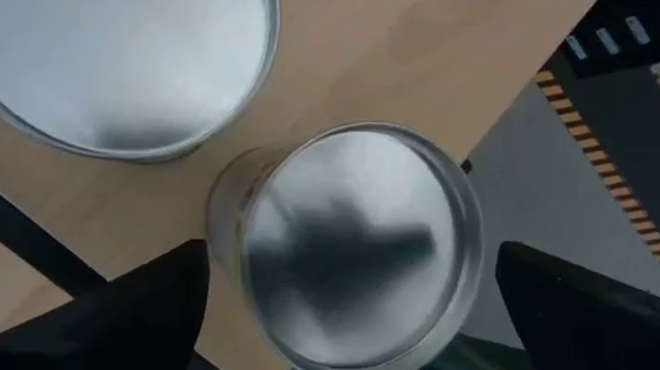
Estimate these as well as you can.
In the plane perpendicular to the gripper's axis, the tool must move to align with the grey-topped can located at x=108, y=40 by 5.8 cm to the left and 5.4 cm up.
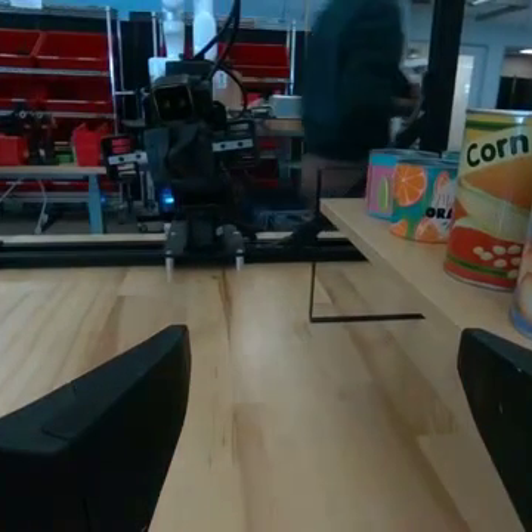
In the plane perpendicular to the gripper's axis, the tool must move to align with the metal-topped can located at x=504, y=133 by 10.2 cm to the right and 3.7 cm up.
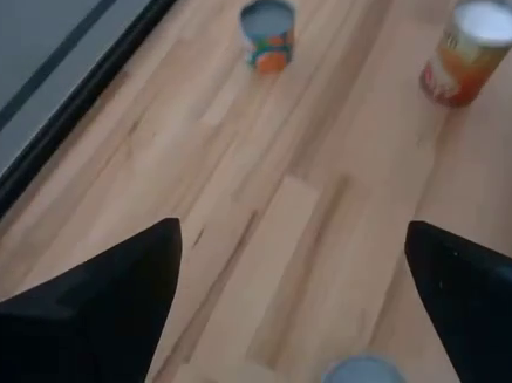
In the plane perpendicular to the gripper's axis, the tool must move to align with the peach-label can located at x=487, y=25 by 19.6 cm to the right and 6.8 cm up.
